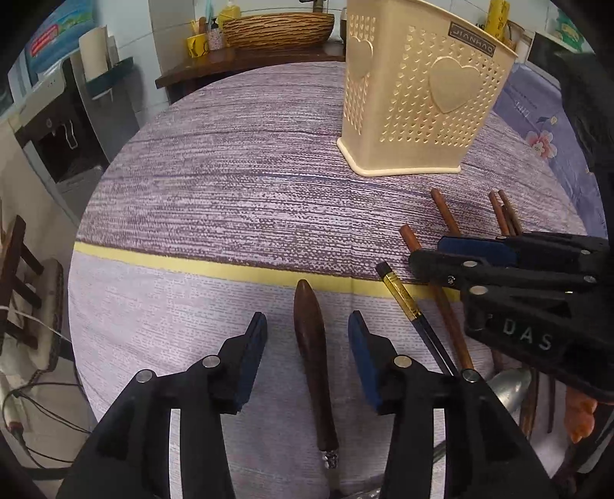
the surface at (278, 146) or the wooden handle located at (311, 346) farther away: the surface at (278, 146)
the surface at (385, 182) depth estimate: 18.7 centimeters
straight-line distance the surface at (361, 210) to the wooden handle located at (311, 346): 10.5 centimeters
